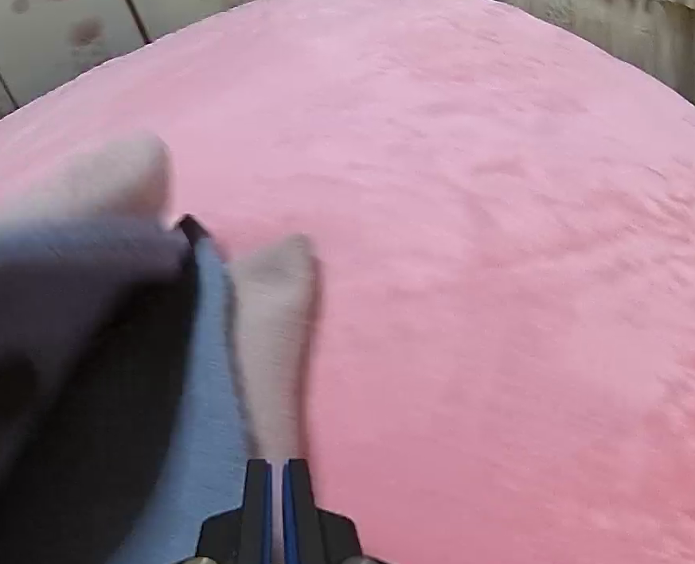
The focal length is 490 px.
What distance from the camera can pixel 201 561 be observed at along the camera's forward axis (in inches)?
2.65

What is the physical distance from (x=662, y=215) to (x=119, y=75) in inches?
41.33

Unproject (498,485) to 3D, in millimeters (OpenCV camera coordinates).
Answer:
(49, 62, 139)

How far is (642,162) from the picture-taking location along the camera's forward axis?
0.799 feet

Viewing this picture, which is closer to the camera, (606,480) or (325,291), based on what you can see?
(606,480)

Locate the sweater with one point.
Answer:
(49, 354)

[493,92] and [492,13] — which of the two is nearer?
[493,92]

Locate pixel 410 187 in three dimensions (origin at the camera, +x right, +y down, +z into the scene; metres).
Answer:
(0.035, -0.052, 0.261)

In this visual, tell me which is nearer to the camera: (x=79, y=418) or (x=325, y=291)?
(x=79, y=418)

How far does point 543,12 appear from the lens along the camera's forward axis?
1084mm

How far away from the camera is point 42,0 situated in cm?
153.1

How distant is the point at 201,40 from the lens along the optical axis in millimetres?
895

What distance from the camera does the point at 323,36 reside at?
0.58m

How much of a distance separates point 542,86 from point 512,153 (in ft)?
0.38

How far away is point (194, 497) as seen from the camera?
13.1 centimetres

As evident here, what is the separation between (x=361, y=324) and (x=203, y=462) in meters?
0.09

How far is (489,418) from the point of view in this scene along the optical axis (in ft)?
0.51

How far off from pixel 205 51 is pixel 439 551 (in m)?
0.85
